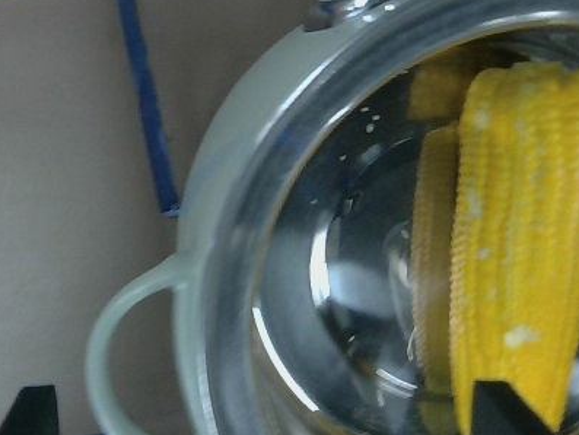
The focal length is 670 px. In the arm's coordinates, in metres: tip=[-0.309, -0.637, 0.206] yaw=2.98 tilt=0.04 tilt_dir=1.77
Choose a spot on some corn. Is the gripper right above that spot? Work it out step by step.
Corn: at (534, 117)
Going straight down, the gripper lands at: (240, 297)
Offset right in the image ≈ 0.115 m
Offset up in the image ≈ 0.057 m
Image right, in the arm's axes = (cos(yaw), sin(yaw)) = (cos(2.98), sin(2.98)) = (-0.987, 0.161)
Image up, in the arm's axes = (-sin(yaw), cos(yaw)) = (-0.161, -0.987)
Move = offset right × image right + offset up × image up = 0.115 × (-0.987, 0.161) + 0.057 × (-0.161, -0.987) = (-0.123, -0.038) m
New position = tip + move = (-0.309, -0.637) + (-0.123, -0.038) = (-0.432, -0.675) m
Length of the move = √((-0.123)² + (-0.038)²) = 0.129 m
Lined up (within 0.02 m)? 0.129 ≥ 0.02, so no
